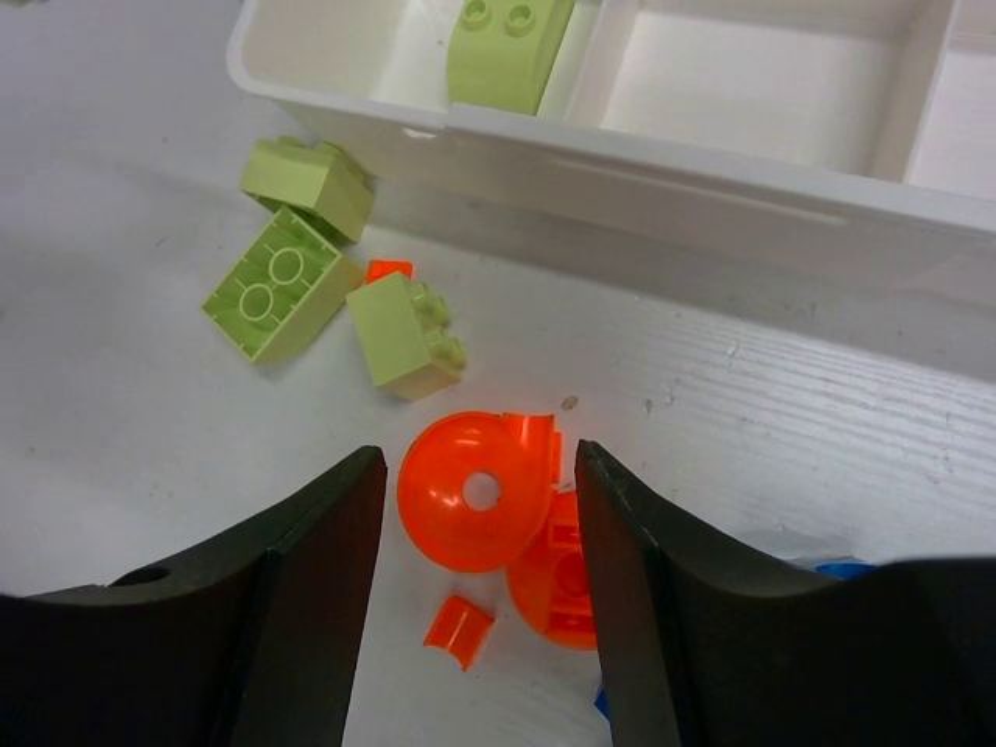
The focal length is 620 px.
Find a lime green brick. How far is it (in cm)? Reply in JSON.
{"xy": [291, 279], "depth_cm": 20.7}
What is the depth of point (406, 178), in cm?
22.0
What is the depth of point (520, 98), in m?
0.205
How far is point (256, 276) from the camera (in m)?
0.214
